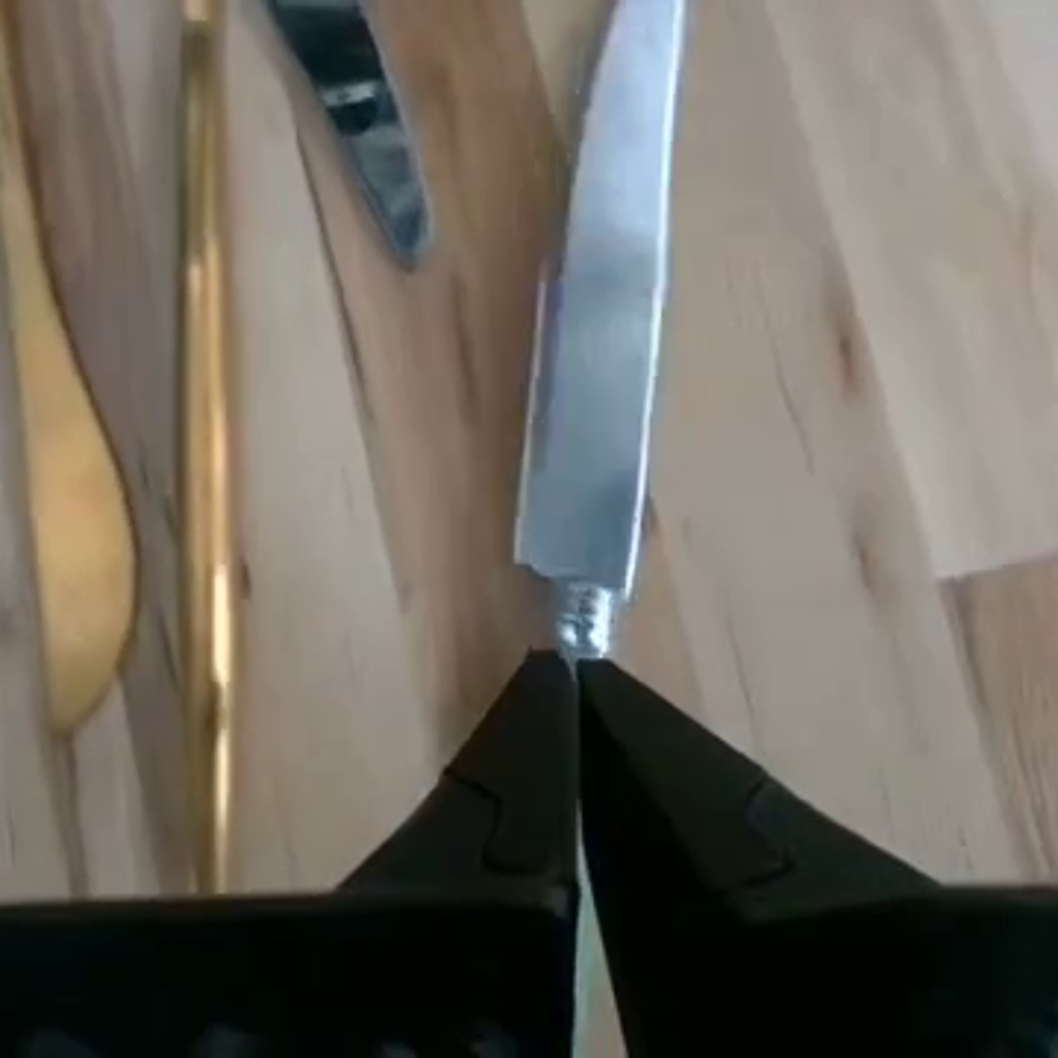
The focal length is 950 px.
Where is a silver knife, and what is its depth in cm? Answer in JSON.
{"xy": [603, 324], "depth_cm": 15.3}
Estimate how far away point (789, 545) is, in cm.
15.7
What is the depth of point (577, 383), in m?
0.151
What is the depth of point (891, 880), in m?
0.061
